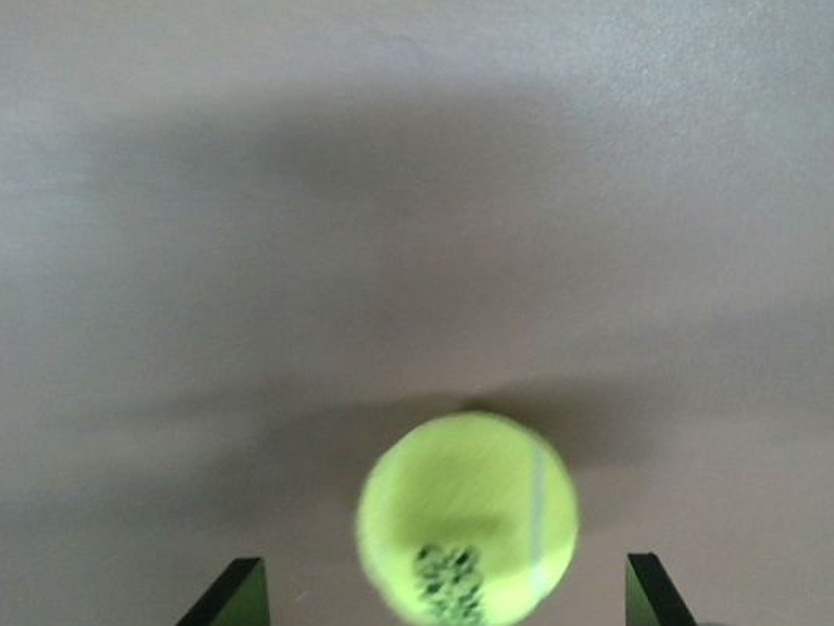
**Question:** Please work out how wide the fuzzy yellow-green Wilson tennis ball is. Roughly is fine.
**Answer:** Probably around 3 inches.

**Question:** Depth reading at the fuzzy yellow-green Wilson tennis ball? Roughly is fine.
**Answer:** It's 7 inches away.

